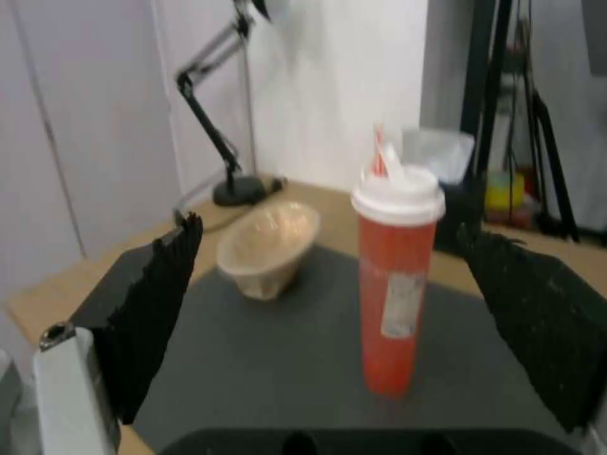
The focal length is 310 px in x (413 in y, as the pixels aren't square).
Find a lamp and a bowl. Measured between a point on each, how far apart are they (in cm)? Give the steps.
Lamp: at (239, 190), depth ≈ 81.2 cm
Bowl: at (262, 250), depth ≈ 55.9 cm
Gap across the image ≈ 14.3 cm
Depth gap = 81.2 - 55.9 = 25.3 cm
Straight-line distance = √(gap across the image² + depth gap²) = √(14.3² + 25.3²) = 29.1 cm
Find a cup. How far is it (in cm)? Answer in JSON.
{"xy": [399, 206], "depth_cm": 27.4}
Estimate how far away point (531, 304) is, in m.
0.09
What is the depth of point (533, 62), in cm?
232.0
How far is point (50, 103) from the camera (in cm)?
84.9
